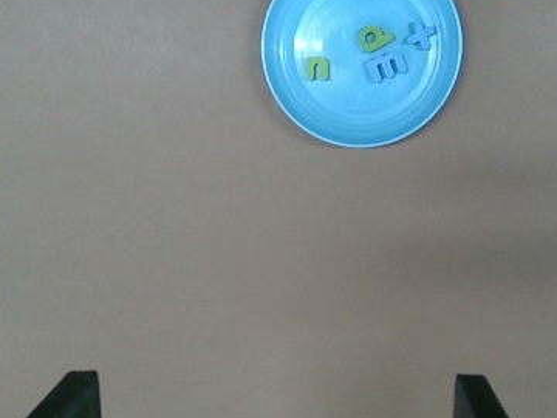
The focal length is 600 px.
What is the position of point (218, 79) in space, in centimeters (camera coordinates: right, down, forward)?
(-6.1, -13.5, 62.5)

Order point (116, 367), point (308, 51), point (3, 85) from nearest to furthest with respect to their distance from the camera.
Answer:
point (308, 51)
point (3, 85)
point (116, 367)

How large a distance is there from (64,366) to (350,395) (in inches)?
12.90

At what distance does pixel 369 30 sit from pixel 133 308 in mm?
395

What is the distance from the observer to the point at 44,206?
66.9 cm

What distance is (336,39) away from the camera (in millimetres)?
598

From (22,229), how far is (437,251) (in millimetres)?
454

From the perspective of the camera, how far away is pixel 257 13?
60.8cm

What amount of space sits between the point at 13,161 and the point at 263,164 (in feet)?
0.893

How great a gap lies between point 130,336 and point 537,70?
0.526m

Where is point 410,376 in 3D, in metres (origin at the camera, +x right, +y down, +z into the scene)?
(0.149, 0.187, 0.671)

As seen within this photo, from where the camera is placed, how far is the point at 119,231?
667mm

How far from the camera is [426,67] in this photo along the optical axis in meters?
0.593

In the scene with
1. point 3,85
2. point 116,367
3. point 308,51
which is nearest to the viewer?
point 308,51

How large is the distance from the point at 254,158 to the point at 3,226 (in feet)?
0.948

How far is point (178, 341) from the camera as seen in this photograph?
2.254ft

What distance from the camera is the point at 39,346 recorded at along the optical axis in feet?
2.307

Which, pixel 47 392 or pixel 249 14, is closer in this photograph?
pixel 249 14

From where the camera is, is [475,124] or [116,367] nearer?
[475,124]

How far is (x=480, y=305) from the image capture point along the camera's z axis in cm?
64.8

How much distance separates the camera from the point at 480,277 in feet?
2.105

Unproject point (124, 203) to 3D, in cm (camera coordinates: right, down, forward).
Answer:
(-16.6, -0.6, 66.1)

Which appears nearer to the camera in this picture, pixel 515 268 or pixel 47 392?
pixel 515 268
